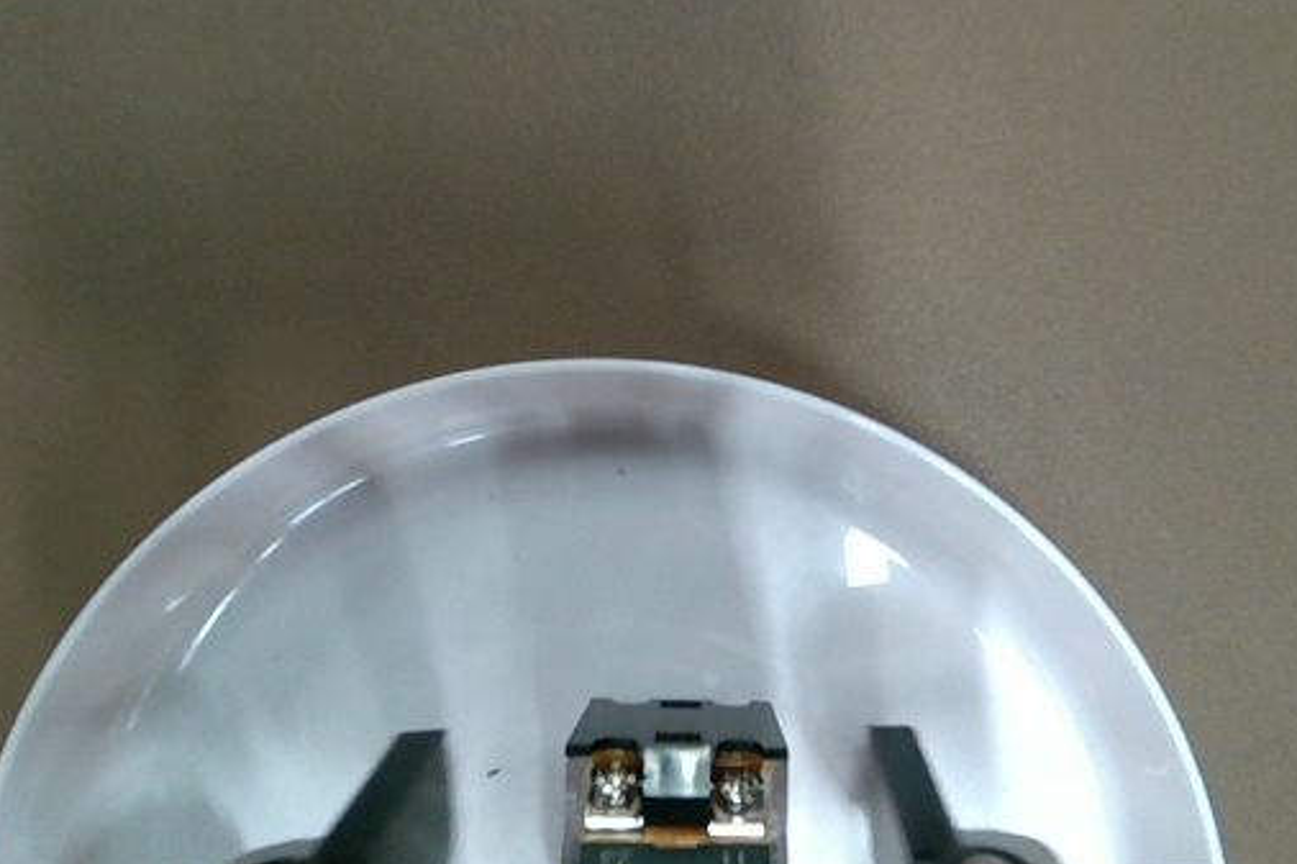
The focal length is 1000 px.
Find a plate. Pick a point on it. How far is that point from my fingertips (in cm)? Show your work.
Where the fingertips would meet: pixel (655, 768), depth ≈ 16.4 cm
Plate: pixel (490, 549), depth ≈ 15.3 cm
Ahead = object depth - fingertip depth = 15.3 - 16.4 = -1.1 cm
Right of the fingertips ≈ -2.5 cm
Down from the fingertips ≈ -3.8 cm
Total distance = sqrt(ahead^2 + right^2 + down^2) = sqrt((-1.1)^2 + (-2.5)^2 + (-3.8)^2) = 4.7 cm
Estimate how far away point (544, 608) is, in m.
0.15
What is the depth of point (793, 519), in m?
0.15
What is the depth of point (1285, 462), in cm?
16.0
